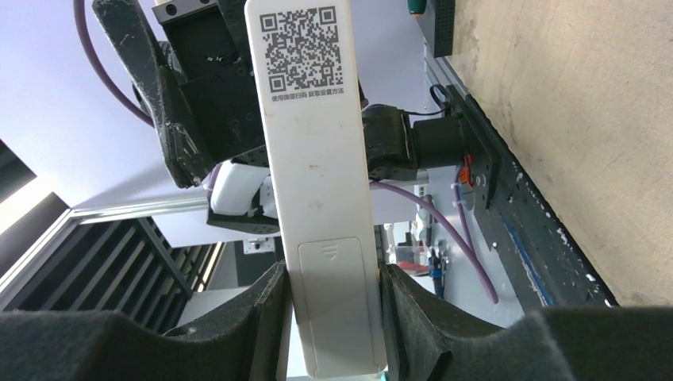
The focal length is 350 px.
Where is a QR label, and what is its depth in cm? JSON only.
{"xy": [300, 32], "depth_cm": 11.4}
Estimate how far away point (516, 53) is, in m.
0.282
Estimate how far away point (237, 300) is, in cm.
8.9
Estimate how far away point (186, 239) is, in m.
1.181
